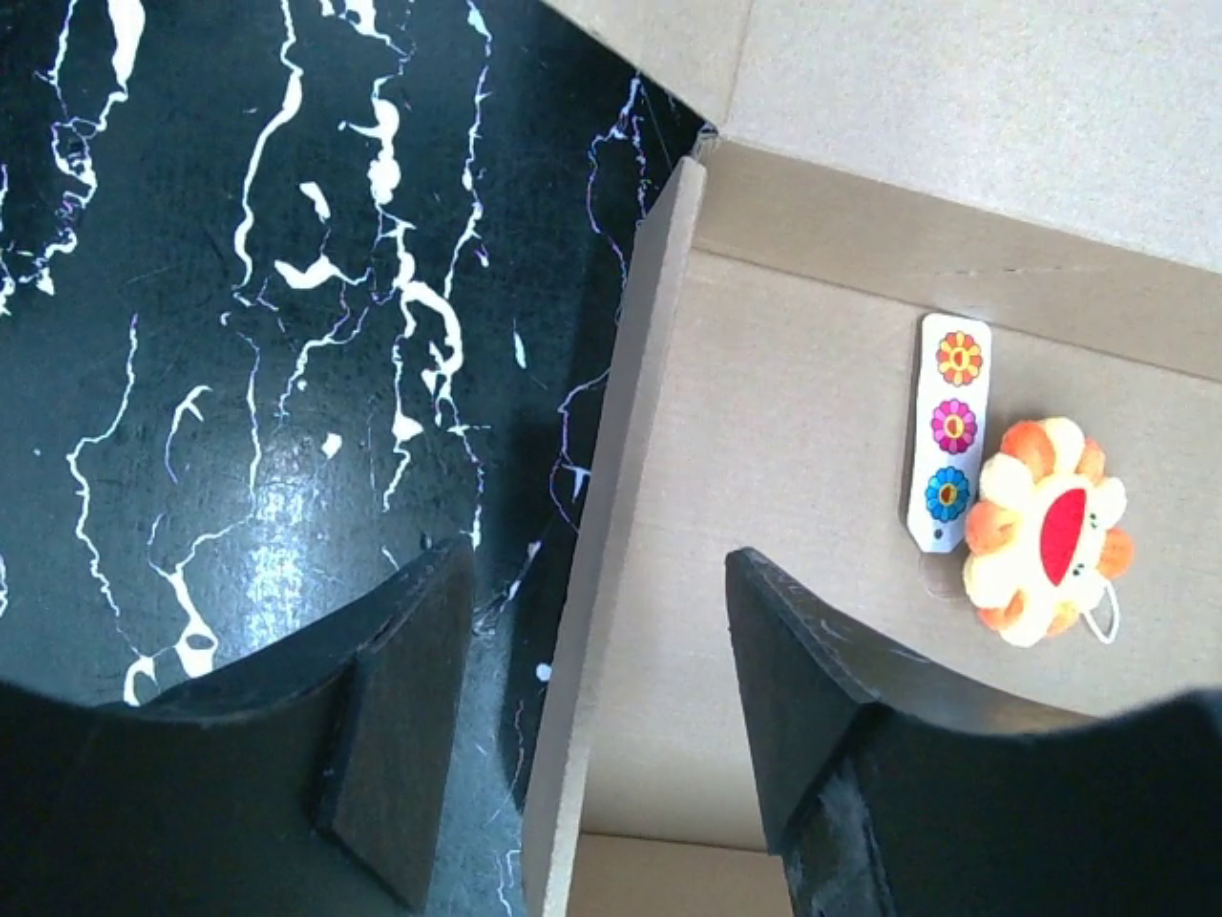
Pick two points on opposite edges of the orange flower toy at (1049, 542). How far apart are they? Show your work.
Physical span ≈ 6.8 cm
Endpoints: (1049, 419), (1049, 635)
Span in pixels = 635 - 419 = 216 px
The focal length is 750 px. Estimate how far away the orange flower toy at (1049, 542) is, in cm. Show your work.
Distance from the camera = focal length * physical span / span in pixels = 750 * 6.8 / 216 = 23.6 cm
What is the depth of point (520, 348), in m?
0.216
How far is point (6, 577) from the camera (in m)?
0.197
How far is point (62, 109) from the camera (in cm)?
19.4
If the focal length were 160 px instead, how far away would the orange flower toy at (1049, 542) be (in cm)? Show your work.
Distance from the camera = focal length * physical span / span in pixels = 160 * 6.8 / 216 = 5.0 cm
